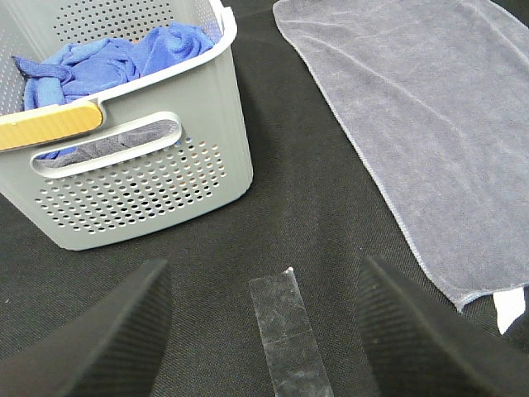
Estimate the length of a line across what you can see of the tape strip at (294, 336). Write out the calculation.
Actual span ≈ 4.4 cm
Edge pixels: (264, 347), (312, 331)
Span in pixels = sqrt((312 - 264)^2 + (347 - 331)^2) = 51 px
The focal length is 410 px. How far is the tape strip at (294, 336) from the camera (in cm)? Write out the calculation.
Distance = focal length * actual span / span in pixels = 410 * 4.4 / 51 = 35.4 cm
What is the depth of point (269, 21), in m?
0.709
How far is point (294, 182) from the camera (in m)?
0.468
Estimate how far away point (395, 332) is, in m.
0.093
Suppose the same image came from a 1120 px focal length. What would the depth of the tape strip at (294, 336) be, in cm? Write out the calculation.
Distance = focal length * actual span / span in pixels = 1120 * 4.4 / 51 = 96.6 cm
